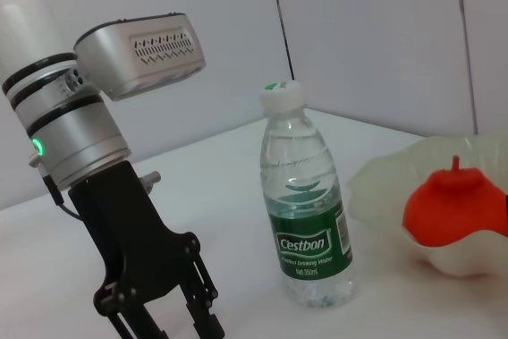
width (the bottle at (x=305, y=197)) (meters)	0.06
